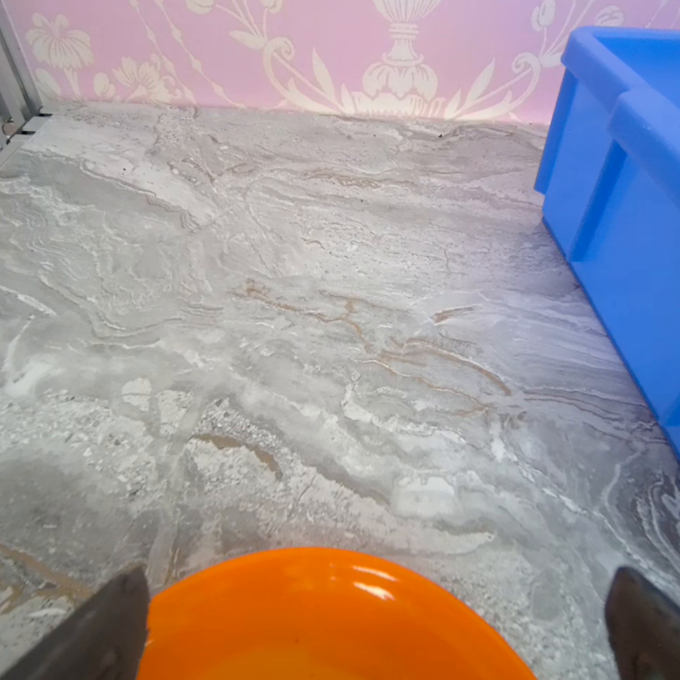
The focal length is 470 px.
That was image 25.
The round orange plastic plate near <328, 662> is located 5.4 cm from the end effector's fingertips.
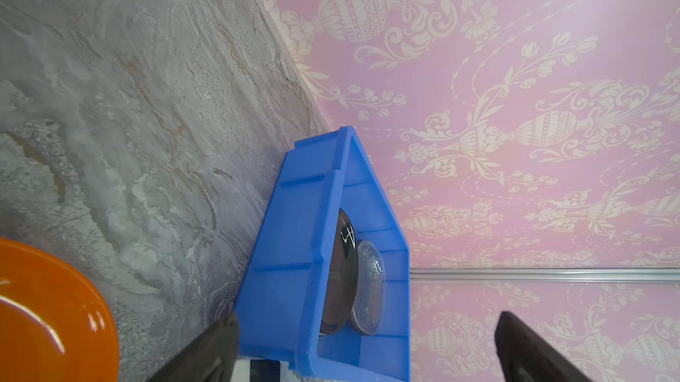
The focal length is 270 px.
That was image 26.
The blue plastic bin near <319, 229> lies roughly 15.0 cm from the fingertips.
